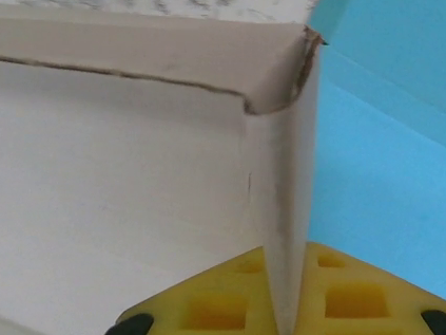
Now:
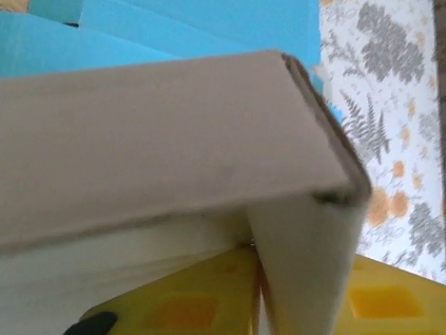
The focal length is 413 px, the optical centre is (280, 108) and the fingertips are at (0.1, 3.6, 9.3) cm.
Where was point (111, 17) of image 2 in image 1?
[337, 69]
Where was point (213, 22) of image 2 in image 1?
[427, 92]
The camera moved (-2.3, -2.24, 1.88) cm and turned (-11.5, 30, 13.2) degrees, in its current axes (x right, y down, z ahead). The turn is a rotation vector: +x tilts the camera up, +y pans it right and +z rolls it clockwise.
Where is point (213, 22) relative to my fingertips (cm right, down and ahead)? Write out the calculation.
Same point in image 1: (427, 92)
Lens distortion: small
Corrected for the turn = (427, 92) rotated by (11.5, -30, -13.2) degrees = (189, 0)
Parallax in x = 189 − 213 = -24 px
Pixels from centre = 189 − 280 = -91 px
Depth = (focal length × move right − pixels from centre × move ahead) ÷ parallax = (413 × (-2.3) − (-91) × 1.88) ÷ (-24) = (-949.9 − (-171.08)) ÷ (-24) = -778.82 ÷ (-24) = 32.5 cm
Right of the camera = (x − centre x) × depth ÷ focal length = (213 − 280) × 32.5 ÷ 413 = -5.3 cm
Down from the camera = (y − centre y) × depth ÷ focal length = (22 − 108) × 32.5 ÷ 413 = -6.8 cm
Offset = (right, down, depth) − fingertips = (-5.3, -6.8, 32.5) − (0.1, 3.6, 9.3) = (-5.4, -10.4, 23.2) cm
Would closing now pinch that exact spot? no
